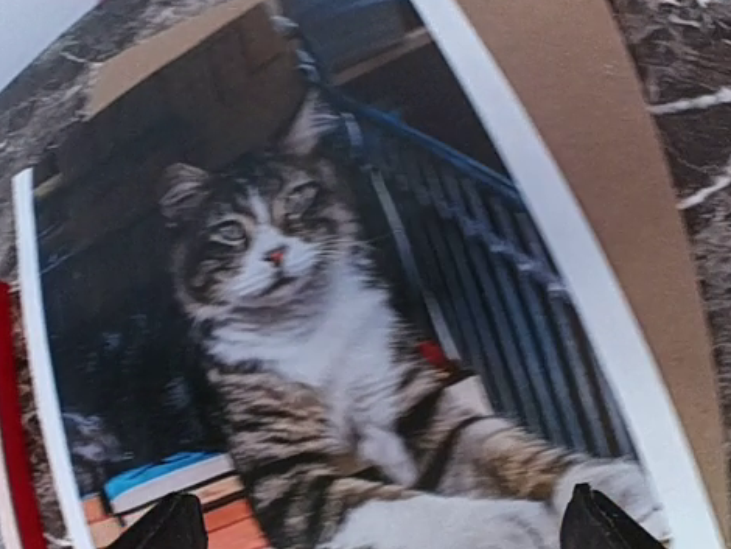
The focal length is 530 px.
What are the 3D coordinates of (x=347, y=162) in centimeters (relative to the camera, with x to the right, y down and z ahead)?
(-0.8, -4.8, 22.5)

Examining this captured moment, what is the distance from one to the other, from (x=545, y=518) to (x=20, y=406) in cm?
30.7

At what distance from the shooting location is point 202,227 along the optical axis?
0.247m

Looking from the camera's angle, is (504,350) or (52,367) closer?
(504,350)

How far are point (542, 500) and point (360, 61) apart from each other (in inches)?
7.89

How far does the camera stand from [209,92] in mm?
266

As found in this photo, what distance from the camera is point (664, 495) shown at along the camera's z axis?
0.503 ft

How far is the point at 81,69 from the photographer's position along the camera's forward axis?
0.329 meters

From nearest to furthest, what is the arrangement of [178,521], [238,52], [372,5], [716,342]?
[178,521], [716,342], [372,5], [238,52]

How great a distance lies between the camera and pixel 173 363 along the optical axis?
0.238m

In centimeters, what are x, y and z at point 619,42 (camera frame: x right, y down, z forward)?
(10.6, -9.6, 19.0)

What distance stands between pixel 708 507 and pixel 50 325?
33.5cm

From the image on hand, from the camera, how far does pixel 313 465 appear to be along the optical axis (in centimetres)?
20.3

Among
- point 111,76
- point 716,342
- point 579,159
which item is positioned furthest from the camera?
point 111,76

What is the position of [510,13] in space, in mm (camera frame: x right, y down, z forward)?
(64, -116, 212)

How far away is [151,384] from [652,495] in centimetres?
22.0

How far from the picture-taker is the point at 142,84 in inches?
11.36

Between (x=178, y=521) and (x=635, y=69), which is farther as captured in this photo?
(x=635, y=69)

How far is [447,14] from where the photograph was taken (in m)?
0.223

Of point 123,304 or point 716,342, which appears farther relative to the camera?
point 123,304

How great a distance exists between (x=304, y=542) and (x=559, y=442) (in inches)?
4.26

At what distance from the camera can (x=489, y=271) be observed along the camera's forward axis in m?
0.193

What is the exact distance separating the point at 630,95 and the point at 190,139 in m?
0.212
